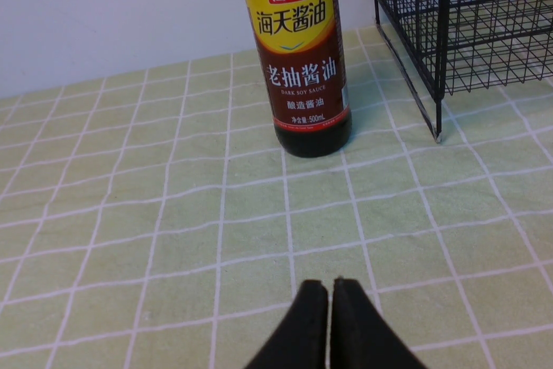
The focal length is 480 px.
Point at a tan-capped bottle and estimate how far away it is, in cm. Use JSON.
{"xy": [296, 23], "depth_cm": 29.1}
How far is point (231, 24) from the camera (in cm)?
52.1
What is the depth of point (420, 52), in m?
0.37
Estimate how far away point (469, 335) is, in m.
0.25
